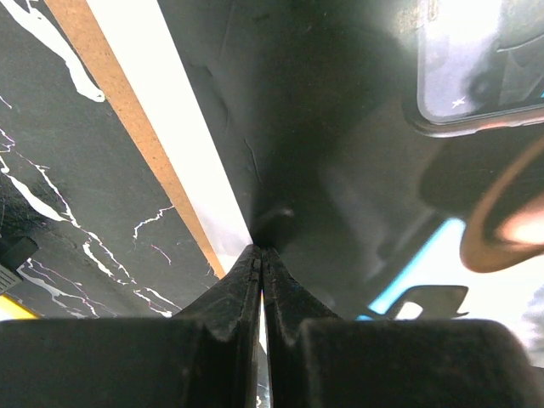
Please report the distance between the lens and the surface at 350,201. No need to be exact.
From where the picture was taken, the surface at 350,201 is about 13 centimetres away.
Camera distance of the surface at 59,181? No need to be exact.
The distance from the camera to the surface at 59,181 is 14 centimetres.
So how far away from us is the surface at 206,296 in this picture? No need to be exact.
The surface at 206,296 is at a depth of 9 centimetres.
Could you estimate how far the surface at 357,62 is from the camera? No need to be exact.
The estimated depth of the surface at 357,62 from the camera is 9 centimetres.
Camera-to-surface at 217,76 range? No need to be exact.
The camera sees the surface at 217,76 at a depth of 10 centimetres.
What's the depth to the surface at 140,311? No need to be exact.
The z-distance from the camera to the surface at 140,311 is 21 centimetres.
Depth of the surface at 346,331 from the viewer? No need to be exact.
The surface at 346,331 lies at roughly 3 centimetres from the camera.
